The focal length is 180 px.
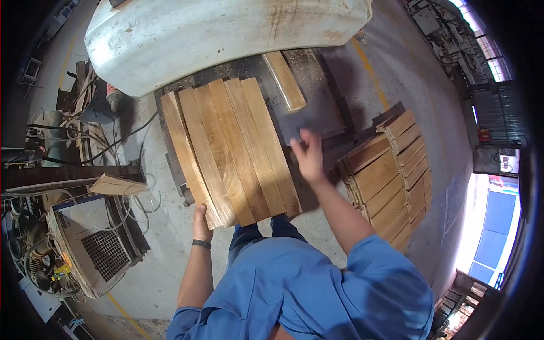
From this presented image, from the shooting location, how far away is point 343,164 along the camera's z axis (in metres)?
1.273

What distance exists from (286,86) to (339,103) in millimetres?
237

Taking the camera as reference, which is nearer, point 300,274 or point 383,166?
point 300,274

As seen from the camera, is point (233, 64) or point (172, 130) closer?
point (172, 130)

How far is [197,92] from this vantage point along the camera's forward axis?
18.62 inches

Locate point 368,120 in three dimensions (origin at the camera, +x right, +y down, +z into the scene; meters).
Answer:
(1.081, -0.620, 1.556)

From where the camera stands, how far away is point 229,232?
1.454 m

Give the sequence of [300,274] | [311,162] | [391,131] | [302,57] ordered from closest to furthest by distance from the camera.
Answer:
1. [300,274]
2. [311,162]
3. [302,57]
4. [391,131]

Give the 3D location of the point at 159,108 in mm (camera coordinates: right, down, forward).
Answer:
(-375, -248, 491)

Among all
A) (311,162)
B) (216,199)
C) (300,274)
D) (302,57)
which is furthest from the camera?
(302,57)

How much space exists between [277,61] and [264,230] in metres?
1.245

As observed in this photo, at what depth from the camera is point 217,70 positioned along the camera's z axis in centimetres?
52.5

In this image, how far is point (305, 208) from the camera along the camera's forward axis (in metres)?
1.555

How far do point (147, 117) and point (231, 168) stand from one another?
1329mm

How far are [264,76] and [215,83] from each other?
0.186 metres

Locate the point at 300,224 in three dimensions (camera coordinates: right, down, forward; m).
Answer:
(0.305, 0.411, 1.516)

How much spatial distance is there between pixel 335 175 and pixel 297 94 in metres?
1.009

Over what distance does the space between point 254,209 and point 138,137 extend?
1351 millimetres

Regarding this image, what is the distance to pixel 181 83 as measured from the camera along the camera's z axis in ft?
1.672

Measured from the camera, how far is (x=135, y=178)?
116.7cm

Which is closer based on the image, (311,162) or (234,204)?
(311,162)

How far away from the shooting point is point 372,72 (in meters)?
1.617

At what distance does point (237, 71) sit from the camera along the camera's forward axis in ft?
1.760
